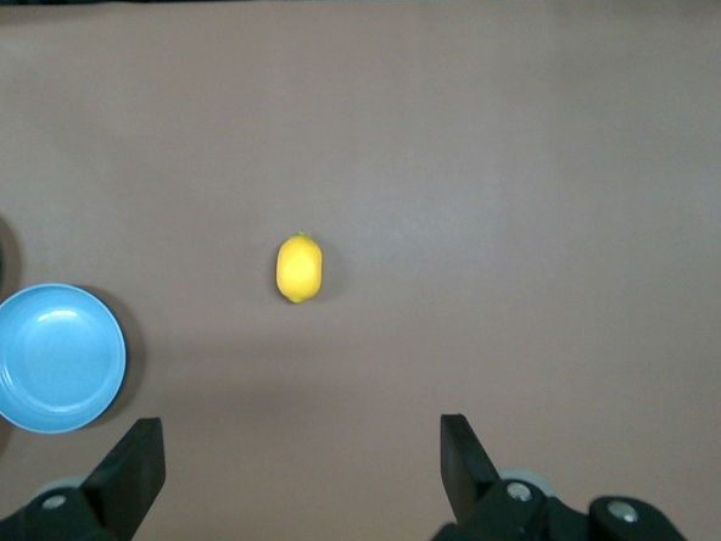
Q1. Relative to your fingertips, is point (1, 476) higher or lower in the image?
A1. lower

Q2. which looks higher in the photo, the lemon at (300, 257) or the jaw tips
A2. the lemon at (300, 257)

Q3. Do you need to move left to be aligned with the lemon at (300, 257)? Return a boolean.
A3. true

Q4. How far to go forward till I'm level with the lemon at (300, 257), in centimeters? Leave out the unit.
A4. 43.3

